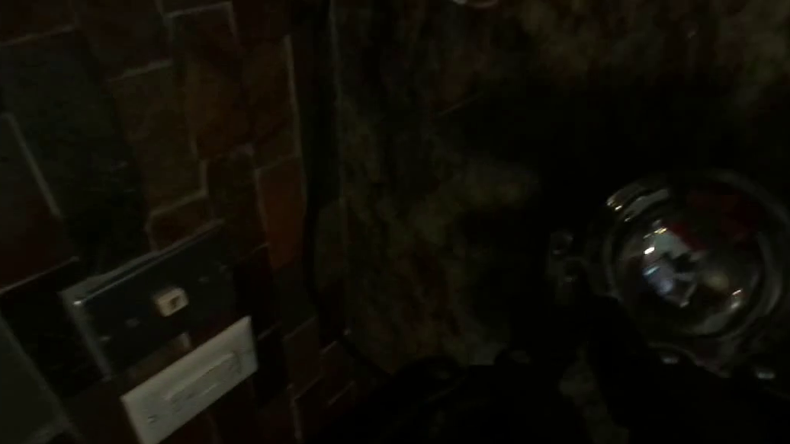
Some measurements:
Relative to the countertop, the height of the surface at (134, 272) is 21.1 centimetres.
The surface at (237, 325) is 14.4 centimetres above the countertop.
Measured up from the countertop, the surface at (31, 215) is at 25.3 centimetres.
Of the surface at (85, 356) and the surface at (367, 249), the surface at (85, 356) is higher.
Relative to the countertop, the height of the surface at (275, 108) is 7.2 centimetres.
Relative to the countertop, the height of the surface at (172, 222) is 17.5 centimetres.
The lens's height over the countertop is 34.5 centimetres.
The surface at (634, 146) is 0.0 centimetres above the countertop.
